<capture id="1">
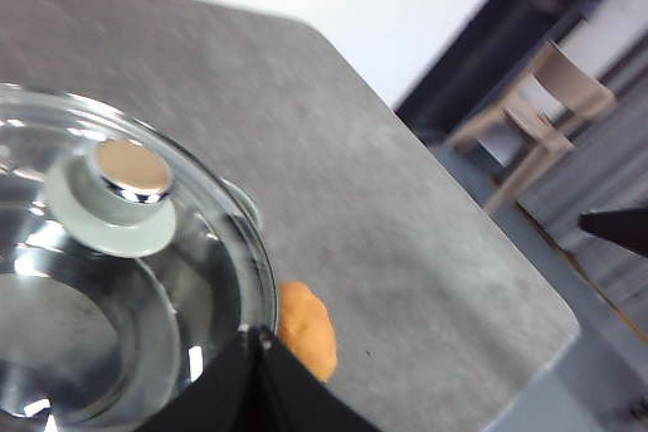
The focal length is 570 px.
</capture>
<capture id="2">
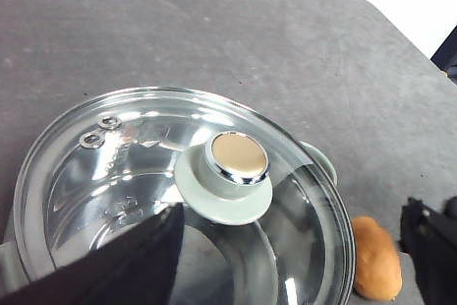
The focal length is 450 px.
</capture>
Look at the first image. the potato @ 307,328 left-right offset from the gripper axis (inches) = 1.8 to the right
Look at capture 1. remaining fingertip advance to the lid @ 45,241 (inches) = 10.6
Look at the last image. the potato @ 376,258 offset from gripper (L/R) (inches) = 3.5 to the right
